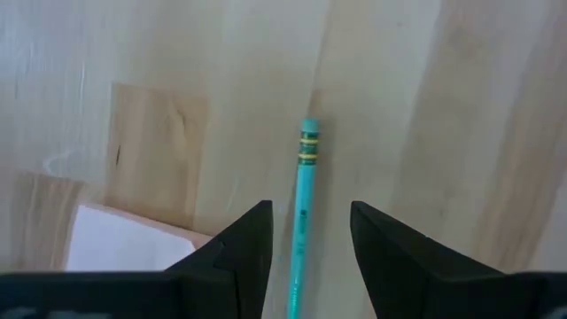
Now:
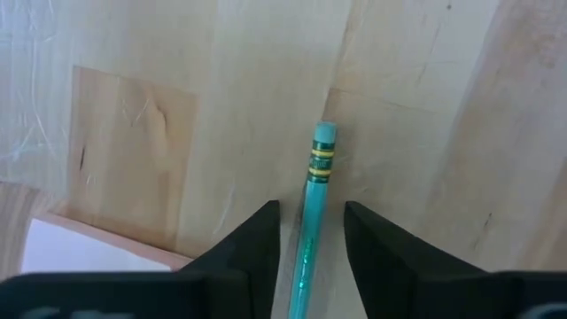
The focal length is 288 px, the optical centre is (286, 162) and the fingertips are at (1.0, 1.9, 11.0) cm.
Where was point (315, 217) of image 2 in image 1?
[307, 193]
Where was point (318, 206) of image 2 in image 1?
[308, 184]
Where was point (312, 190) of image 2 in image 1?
[302, 171]
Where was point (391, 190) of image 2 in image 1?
[365, 168]
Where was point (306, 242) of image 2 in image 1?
[301, 215]
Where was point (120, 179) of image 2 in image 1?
[148, 171]
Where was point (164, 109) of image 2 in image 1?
[182, 112]
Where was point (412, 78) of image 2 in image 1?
[375, 78]
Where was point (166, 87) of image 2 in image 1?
[184, 96]
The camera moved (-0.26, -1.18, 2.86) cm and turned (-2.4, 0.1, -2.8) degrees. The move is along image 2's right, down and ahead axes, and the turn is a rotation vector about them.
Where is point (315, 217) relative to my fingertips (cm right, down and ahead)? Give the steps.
Same point in image 1: (307, 193)
Lens distortion: small
Without the rotation = (307, 193) rotated by (2.4, -0.1, 2.8) degrees = (305, 182)
Disparity in y = 182 - 217 = -35 px
Pixels from centre = 182 - 162 = 20 px
Depth = (focal length * move down - pixels from centre * move ahead) / disparity = (288 * (-1.18) - 20 * 2.86) / (-35) = (-339.84 - 57.2) / (-35) = -397.04 / (-35) = 11.3 cm
Right of the camera = (x - centre x) * depth / focal length = (315 - 286) * 11.3 / 288 = 1.1 cm
Down from the camera = (y - centre y) * depth / focal length = (217 - 162) * 11.3 / 288 = 2.2 cm
From the fingertips = (right, down, depth) - fingertips = (1.1, 2.2, 11.3) - (1.0, 1.9, 11.0) = (0.1, 0.3, 0.3) cm
Between the fingers? yes
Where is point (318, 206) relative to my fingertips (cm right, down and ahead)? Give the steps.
Same point in image 1: (308, 184)
Lens distortion: small
Without the rotation = (308, 184) rotated by (2.4, -0.1, 2.8) degrees = (307, 173)
Disparity in y = 173 - 206 = -33 px
Pixels from centre = 173 - 162 = 11 px
Depth = (focal length * move down - pixels from centre * move ahead) / disparity = (288 * (-1.18) - 11 * 2.86) / (-33) = (-339.84 - 31.46) / (-33) = -371.3 / (-33) = 11.3 cm
Right of the camera = (x - centre x) * depth / focal length = (318 - 286) * 11.3 / 288 = 1.3 cm
Down from the camera = (y - centre y) * depth / focal length = (206 - 162) * 11.3 / 288 = 1.7 cm
From the fingertips = (right, down, depth) - fingertips = (1.3, 1.7, 11.3) - (1.0, 1.9, 11.0) = (0.3, -0.2, 0.3) cm
Between the fingers? yes
